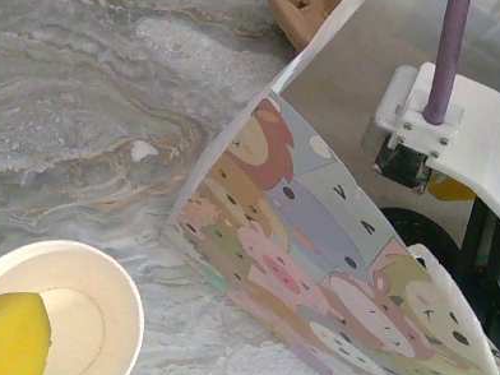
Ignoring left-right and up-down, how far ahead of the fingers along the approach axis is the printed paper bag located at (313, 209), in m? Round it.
Estimated 0.10 m.

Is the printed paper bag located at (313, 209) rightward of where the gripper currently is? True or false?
True.

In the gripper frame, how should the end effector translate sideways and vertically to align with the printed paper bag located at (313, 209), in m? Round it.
Go 0.01 m to the right and 0.04 m down.

